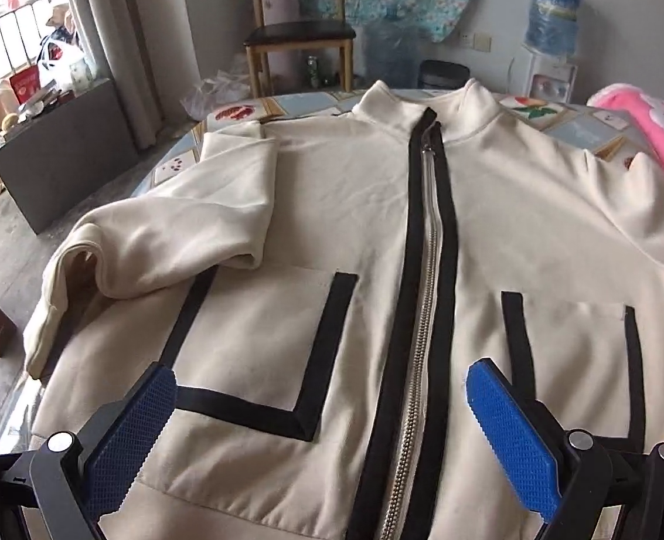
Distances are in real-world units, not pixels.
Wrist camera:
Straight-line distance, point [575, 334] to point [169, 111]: 184.5 centimetres.
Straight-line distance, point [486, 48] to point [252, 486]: 200.0 centimetres.
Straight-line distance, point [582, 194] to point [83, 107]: 145.1 centimetres.
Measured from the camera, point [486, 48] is 147.3 centimetres away.
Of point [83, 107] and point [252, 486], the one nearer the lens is point [252, 486].
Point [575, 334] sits 20.5 centimetres from the camera.
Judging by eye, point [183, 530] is 13.6 centimetres from the camera.
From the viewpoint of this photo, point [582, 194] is 30.2 centimetres away.
